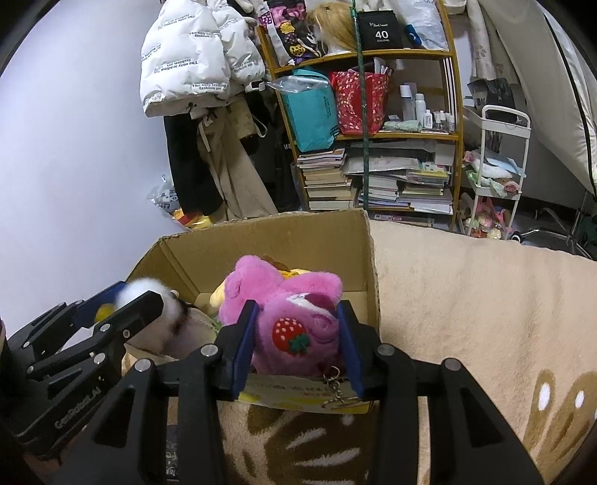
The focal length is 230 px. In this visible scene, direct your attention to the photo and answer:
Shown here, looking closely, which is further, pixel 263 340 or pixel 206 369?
pixel 263 340

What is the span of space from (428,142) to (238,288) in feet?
2.991

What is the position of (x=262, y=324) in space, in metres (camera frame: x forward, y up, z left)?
(0.107, -0.038, 0.017)

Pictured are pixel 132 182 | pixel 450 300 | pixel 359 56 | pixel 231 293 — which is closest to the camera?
pixel 231 293

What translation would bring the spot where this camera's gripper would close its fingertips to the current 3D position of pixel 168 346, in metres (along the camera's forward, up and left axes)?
(0.018, -0.040, 0.102)

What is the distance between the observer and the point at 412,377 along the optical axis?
61mm

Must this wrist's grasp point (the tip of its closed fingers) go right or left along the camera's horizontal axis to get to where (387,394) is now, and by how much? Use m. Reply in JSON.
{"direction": "right", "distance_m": 0.026}

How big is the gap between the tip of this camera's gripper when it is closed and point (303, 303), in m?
0.017

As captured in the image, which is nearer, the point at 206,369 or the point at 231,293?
the point at 206,369

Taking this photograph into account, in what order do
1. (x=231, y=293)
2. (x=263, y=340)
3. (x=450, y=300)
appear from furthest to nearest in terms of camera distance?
1. (x=450, y=300)
2. (x=231, y=293)
3. (x=263, y=340)

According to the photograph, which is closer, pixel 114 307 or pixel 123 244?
pixel 114 307

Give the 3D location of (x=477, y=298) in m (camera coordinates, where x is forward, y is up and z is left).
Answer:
(0.200, -0.059, -0.208)

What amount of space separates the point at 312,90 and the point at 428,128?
0.459 m

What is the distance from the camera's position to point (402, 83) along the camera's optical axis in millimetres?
735

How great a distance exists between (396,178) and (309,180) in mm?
368

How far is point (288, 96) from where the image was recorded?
678 millimetres

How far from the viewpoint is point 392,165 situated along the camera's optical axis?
811 millimetres

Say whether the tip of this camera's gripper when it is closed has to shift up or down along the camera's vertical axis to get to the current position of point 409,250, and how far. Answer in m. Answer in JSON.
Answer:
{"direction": "up", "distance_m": 0.033}

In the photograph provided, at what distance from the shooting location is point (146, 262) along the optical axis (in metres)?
0.226

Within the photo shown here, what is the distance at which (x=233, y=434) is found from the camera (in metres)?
0.155

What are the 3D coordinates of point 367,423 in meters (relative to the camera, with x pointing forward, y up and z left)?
(0.146, -0.148, -0.059)

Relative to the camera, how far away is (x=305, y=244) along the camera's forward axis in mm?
223

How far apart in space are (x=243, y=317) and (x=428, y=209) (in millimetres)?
946

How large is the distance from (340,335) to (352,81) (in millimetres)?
826

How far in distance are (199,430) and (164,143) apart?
118.8cm

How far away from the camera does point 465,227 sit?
29.24 inches

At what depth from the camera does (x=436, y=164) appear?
0.768 m
